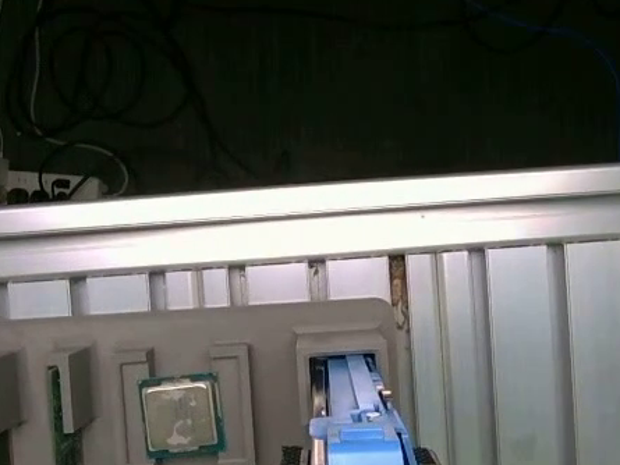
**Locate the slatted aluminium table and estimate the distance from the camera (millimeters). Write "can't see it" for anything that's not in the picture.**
(577, 361), 277 millimetres

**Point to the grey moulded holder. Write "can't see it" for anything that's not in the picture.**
(202, 325)

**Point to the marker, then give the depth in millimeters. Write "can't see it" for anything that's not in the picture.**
can't see it

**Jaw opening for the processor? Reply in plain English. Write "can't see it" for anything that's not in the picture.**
Close to 37 millimetres.

